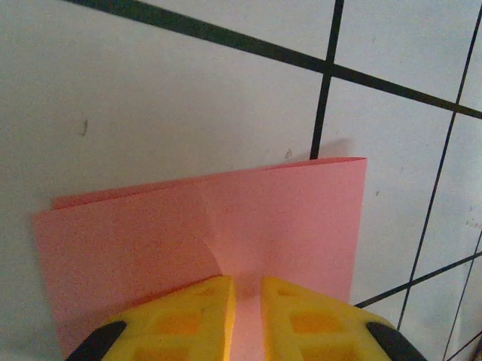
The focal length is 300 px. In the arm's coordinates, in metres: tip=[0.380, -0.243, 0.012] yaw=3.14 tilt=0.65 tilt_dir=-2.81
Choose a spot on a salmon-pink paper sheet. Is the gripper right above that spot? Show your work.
Salmon-pink paper sheet: pixel (119, 247)
Where the gripper would land: (241, 288)
Gap right in the picture ≈ -0.035 m
Gap up in the picture ≈ 0.024 m
Picture right, in the arm's axes = (cos(yaw), sin(yaw)) = (cos(3.14), sin(3.14)) = (-1.000, 0.002)
Picture up, in the arm's axes = (-sin(yaw), cos(yaw)) = (-0.002, -1.000)
Move = gap right · picture right + gap up · picture up = -0.035 · (-1.000, 0.002) + 0.024 · (-0.002, -1.000) = (0.035, -0.024) m
New position = tip + move = (0.380, -0.243) + (0.035, -0.024) = (0.415, -0.267) m
Distance to move = √(0.035² + (-0.024)²) = 0.042 m
Lined up (within 0.02 m)? 0.042 ≥ 0.02, so no
